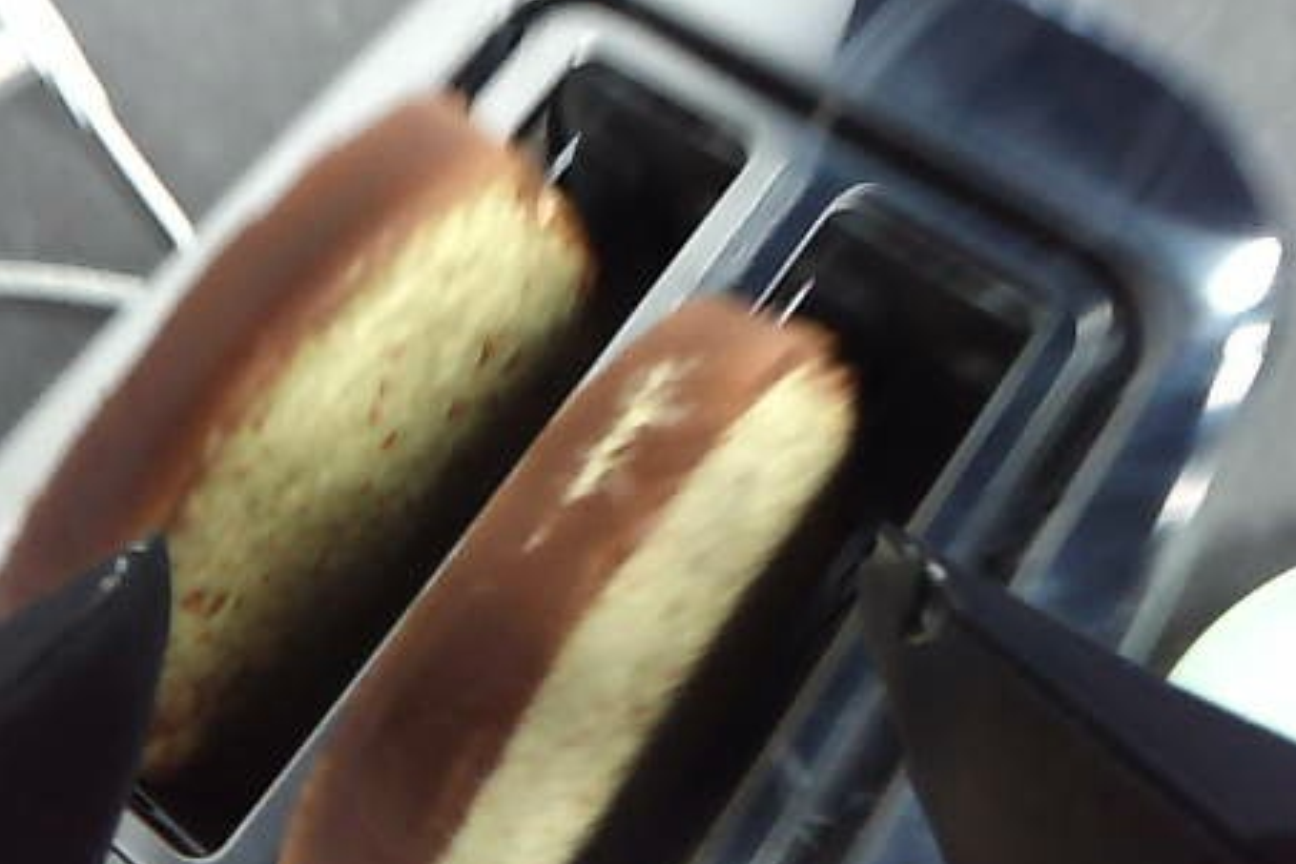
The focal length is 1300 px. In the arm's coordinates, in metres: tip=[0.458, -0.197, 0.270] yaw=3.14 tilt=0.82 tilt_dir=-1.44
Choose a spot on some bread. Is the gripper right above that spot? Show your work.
Bread: pixel (502, 719)
Where the gripper would land: (566, 684)
Gap right in the image ≈ -0.008 m
Gap up in the image ≈ -0.004 m
Image right, in the arm's axes = (cos(yaw), sin(yaw)) = (cos(3.14), sin(3.14)) = (-1.000, 0.002)
Image up, in the arm's axes = (-sin(yaw), cos(yaw)) = (-0.002, -1.000)
Move = gap right × image right + gap up × image up = -0.008 × (-1.000, 0.002) + (-0.004) × (-0.002, -1.000) = (0.008, 0.004) m
Target = tip + move = (0.458, -0.197) + (0.008, 0.004) = (0.466, -0.193) m
Length of the move = √(0.008² + 0.004²) = 0.009 m
Lined up (within 0.02 m)? 0.009 < 0.02, so yes
